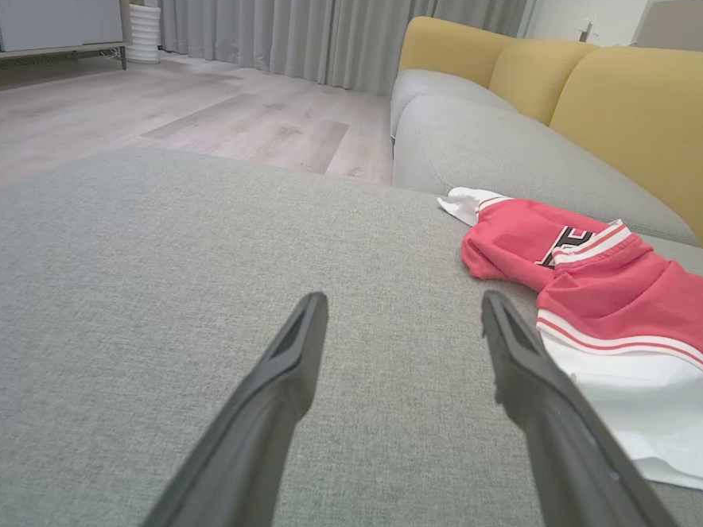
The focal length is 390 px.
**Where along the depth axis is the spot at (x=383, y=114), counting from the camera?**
2.798 m

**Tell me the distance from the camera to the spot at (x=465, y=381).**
0.213 m

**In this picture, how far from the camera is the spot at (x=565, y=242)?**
0.287 m

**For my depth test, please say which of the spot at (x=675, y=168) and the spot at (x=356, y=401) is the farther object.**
the spot at (x=675, y=168)

